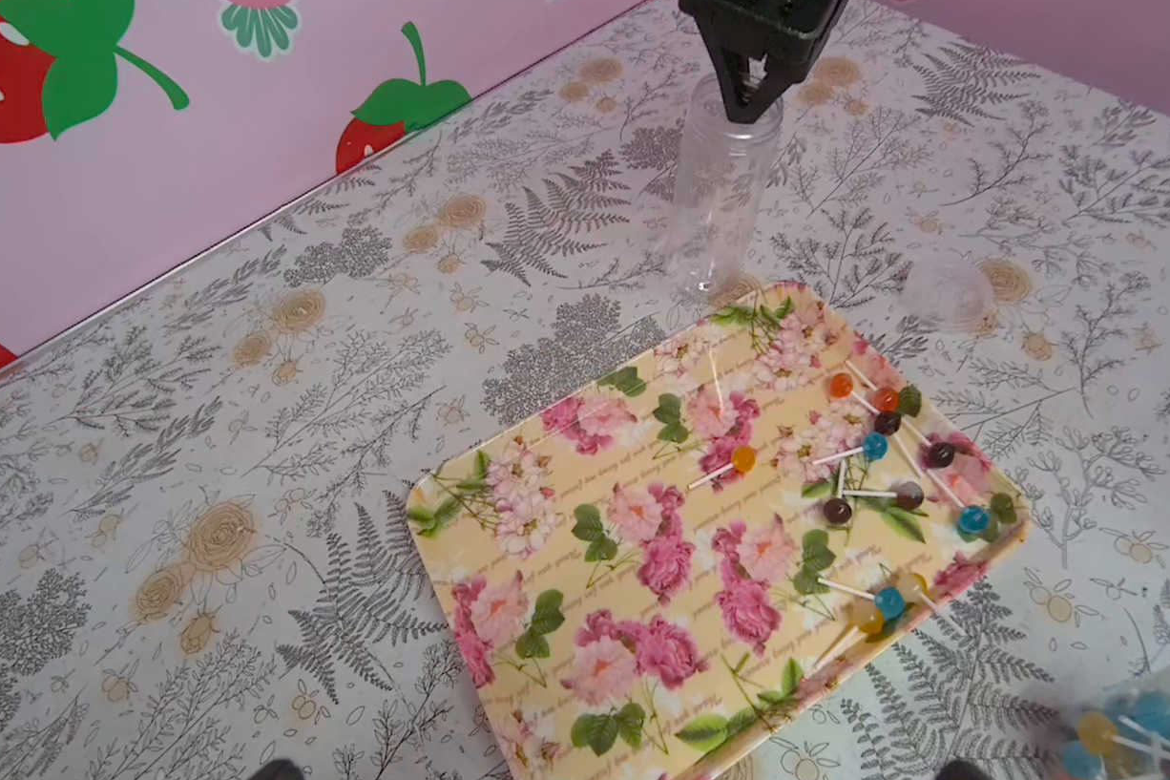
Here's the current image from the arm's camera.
[request] How far into the scene is the candies, counting from the camera?
[1] 598 mm [2] 137 mm [3] 224 mm [4] 366 mm
[reply] [4] 366 mm
[request] How wide is the flowered tray from the gripper's point of view?
[1] 487 mm [2] 293 mm
[reply] [2] 293 mm
